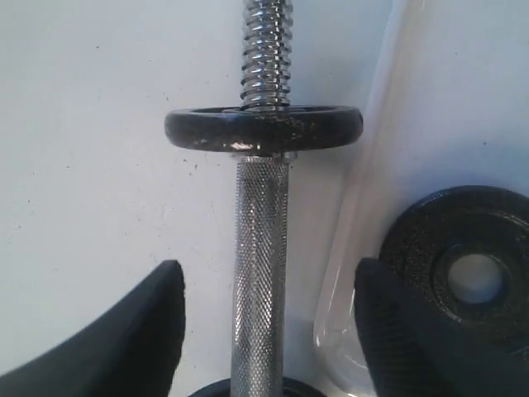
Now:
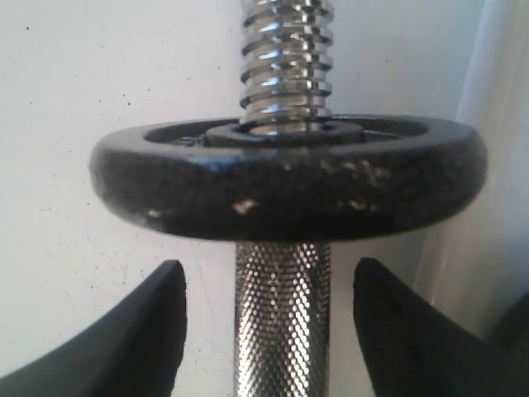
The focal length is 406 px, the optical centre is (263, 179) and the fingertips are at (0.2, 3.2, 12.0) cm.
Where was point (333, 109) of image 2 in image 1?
[292, 101]
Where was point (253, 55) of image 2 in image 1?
[248, 70]
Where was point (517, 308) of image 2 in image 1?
[399, 215]
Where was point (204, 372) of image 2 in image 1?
[215, 272]
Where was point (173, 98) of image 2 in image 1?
[198, 94]
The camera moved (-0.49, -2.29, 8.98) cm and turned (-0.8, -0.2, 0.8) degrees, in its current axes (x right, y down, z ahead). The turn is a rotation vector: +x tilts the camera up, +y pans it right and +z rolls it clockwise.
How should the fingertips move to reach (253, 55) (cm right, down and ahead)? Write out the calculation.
Same point in image 1: (248, 70)
Lens distortion: small, but the shift is too small to rely on once the turn is undone
Depth by eye ≈ 10.0 cm
Right of the camera = (x − centre x) × depth ÷ focal length = (253 − 263) × 10.0 ÷ 406 = -0.2 cm
Down from the camera = (y − centre y) × depth ÷ focal length = (55 − 179) × 10.0 ÷ 406 = -3.1 cm
Offset = (right, down, depth) − fingertips = (-0.2, -3.1, 10.0) − (0.2, 3.2, 12.0) = (-0.4, -6.3, -2.0) cm
Between the fingers? no
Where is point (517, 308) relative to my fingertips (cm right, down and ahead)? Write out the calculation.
Same point in image 1: (399, 215)
Lens distortion: small
Corrected for the turn = (399, 215) rotated by (0.8, 0.2, -0.8) degrees = (401, 207)
Shift in x = 401 − 517 = -116 px
Pixels from centre = 401 − 263 = 138 px
Depth = (focal length × move right − pixels from centre × move ahead) ÷ shift = (406 × (-0.49) − 138 × 8.98) ÷ (-116) = (-198.94 − 1239.24) ÷ (-116) = -1438.18 ÷ (-116) = 12.4 cm
Right of the camera = (x − centre x) × depth ÷ focal length = (517 − 263) × 12.4 ÷ 406 = 7.8 cm
Down from the camera = (y − centre y) × depth ÷ focal length = (308 − 179) × 12.4 ÷ 406 = 3.9 cm
Offset = (right, down, depth) − fingertips = (7.8, 3.9, 12.4) − (0.2, 3.2, 12.0) = (7.6, 0.7, 0.4) cm
Between the fingers? no
